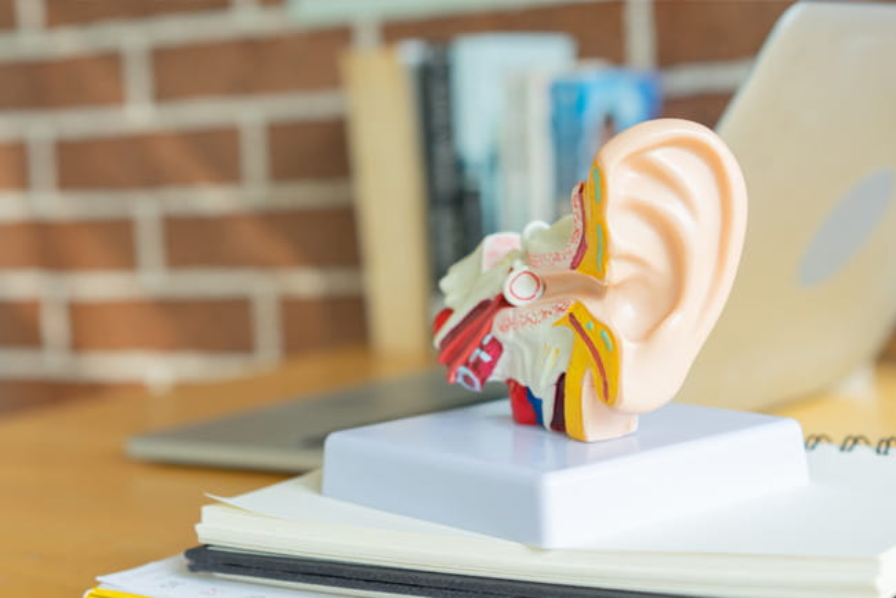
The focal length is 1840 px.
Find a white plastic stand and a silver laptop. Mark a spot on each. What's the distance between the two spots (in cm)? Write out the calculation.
White plastic stand: pixel (563, 471), depth ≈ 66.4 cm
Silver laptop: pixel (303, 426), depth ≈ 95.4 cm
Gap in the image plane ≈ 11.7 cm
Depth gap = 95.4 - 66.4 = 29.0 cm
Straight-line distance = √(gap in the image plane² + depth gap²) = √(11.7² + 29.0²) = 31.3 cm
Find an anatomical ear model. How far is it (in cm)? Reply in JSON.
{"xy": [602, 285], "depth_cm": 68.6}
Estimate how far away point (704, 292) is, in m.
0.687
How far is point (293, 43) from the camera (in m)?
1.420
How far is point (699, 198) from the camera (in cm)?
68.1
